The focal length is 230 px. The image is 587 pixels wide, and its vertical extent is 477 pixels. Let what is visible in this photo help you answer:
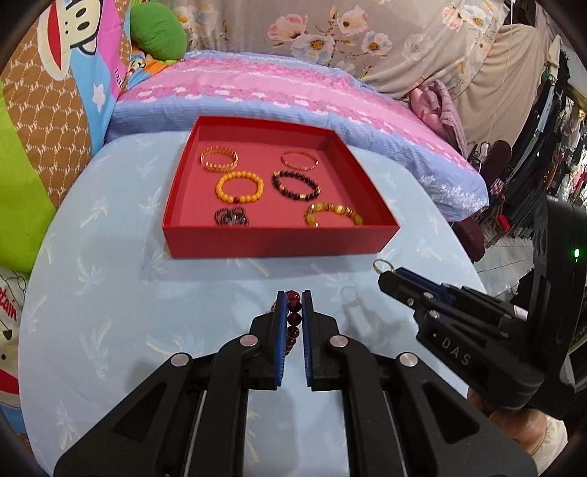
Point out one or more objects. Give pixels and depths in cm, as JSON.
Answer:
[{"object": "shallow red cardboard box", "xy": [279, 242], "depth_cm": 21.1}]

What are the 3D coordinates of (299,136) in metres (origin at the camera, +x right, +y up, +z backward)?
(0.010, 0.182, -0.375)

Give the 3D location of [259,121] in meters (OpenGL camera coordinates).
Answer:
(-0.056, 0.194, -0.337)

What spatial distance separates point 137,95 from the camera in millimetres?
353

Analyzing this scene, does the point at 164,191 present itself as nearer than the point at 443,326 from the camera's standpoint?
No

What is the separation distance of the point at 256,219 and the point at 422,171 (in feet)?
1.738

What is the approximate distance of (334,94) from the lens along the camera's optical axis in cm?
64.6

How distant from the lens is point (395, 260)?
0.899 ft

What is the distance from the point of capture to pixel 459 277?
0.289 meters

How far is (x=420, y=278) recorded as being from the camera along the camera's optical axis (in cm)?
16.1

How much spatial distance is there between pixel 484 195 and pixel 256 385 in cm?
105.1

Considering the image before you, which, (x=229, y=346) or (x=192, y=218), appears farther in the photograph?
(x=192, y=218)

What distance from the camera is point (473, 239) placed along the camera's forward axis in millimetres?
935

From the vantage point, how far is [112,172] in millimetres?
249

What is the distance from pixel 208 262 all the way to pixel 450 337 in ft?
0.672

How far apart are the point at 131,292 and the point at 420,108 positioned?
4.533 ft

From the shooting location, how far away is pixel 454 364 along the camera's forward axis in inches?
2.97

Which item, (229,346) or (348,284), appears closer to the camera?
(229,346)
